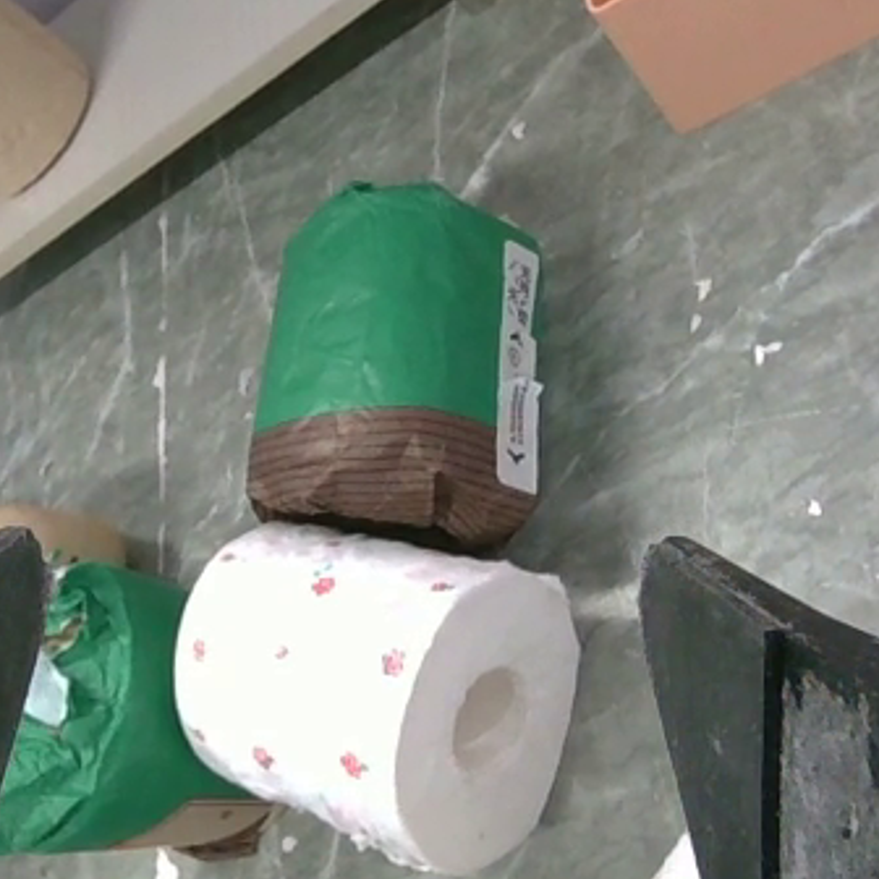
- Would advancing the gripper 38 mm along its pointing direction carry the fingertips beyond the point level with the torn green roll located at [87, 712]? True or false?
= False
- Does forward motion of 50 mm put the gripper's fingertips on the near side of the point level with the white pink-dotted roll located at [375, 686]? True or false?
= True
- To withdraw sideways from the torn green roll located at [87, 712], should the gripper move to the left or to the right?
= right
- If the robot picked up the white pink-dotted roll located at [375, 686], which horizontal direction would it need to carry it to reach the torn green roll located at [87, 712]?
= left
